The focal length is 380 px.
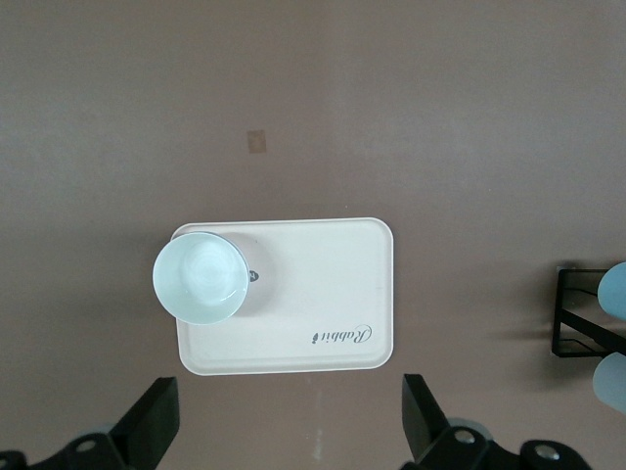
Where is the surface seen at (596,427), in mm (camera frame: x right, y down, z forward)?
(437, 293, 587)

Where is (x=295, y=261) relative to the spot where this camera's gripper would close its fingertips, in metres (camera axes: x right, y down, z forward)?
(-0.018, -0.030, 0.370)

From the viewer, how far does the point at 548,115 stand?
51.6 centimetres

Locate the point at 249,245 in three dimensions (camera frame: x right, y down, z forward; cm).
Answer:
(-9.2, 0.8, 52.9)

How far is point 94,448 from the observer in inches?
3.99

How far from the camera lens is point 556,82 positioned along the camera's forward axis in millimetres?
510

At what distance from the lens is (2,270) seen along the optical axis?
20.71 inches

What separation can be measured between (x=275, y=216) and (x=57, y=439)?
470 mm

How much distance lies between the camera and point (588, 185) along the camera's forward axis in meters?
0.532

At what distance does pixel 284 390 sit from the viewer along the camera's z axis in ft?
1.849

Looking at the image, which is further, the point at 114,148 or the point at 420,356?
the point at 420,356

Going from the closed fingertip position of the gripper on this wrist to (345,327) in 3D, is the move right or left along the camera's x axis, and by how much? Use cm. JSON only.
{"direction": "right", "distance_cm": 5.3}

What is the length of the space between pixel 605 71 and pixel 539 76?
0.091 metres

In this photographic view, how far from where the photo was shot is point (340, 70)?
0.500 m

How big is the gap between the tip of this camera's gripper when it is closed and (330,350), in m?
0.404

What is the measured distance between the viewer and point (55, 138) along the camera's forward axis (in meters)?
0.502

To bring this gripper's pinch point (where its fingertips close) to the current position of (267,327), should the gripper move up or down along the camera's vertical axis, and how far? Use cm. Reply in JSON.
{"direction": "down", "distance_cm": 6.5}

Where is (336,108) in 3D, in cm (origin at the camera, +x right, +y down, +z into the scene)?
(2.8, -17.5, 50.7)

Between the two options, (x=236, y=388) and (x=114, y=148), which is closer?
(x=114, y=148)

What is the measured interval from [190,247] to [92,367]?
0.806ft

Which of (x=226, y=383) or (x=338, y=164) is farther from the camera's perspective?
(x=226, y=383)

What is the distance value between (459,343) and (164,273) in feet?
1.405

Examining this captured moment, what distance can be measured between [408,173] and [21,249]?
548mm

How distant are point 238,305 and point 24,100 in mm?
389

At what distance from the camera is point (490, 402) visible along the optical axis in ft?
1.891
